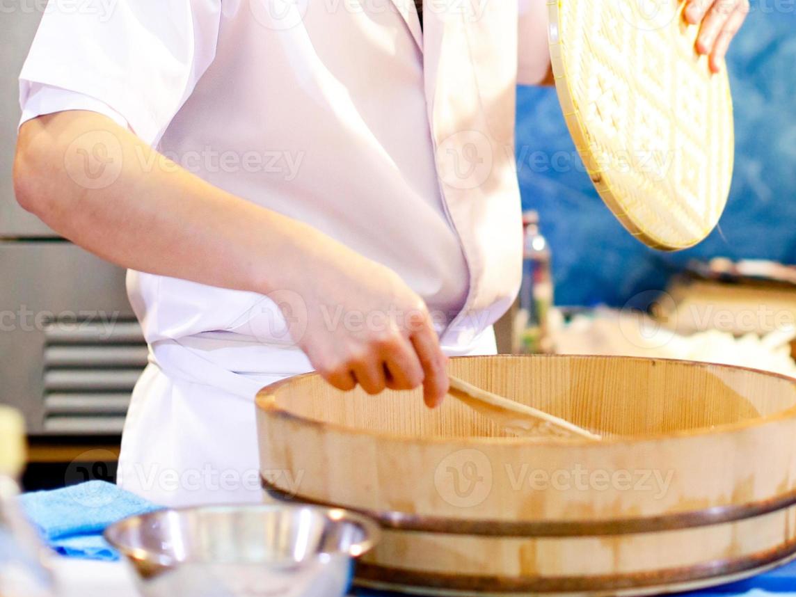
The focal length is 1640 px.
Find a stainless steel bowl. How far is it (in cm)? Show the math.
Location: (243, 568)
Opposite edges: (136, 572), (376, 541)
Apparent span = √((376 - 136)² + (572 - 541)²) = 242 px
Real span ≈ 15.2 cm
Distance = focal length · real span / apparent span = 1640 · 15.2 / 242 = 103.0 cm
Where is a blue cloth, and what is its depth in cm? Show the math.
Location: (81, 517)
Opposite edges: (30, 520), (161, 507)
Apparent span = √((161 - 30)² + (520 - 507)²) = 132 px
Real span ≈ 10.1 cm
Distance = focal length · real span / apparent span = 1640 · 10.1 / 132 = 125.5 cm
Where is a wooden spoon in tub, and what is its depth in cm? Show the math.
Location: (515, 412)
Opposite edges: (449, 389), (598, 440)
Apparent span = √((598 - 449)² + (440 - 389)²) = 157 px
Real span ≈ 12.2 cm
Distance = focal length · real span / apparent span = 1640 · 12.2 / 157 = 127.4 cm
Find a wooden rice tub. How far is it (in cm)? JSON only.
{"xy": [551, 492], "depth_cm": 106.0}
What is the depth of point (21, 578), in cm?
91.7
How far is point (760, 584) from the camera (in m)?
1.134
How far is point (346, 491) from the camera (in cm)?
110.7
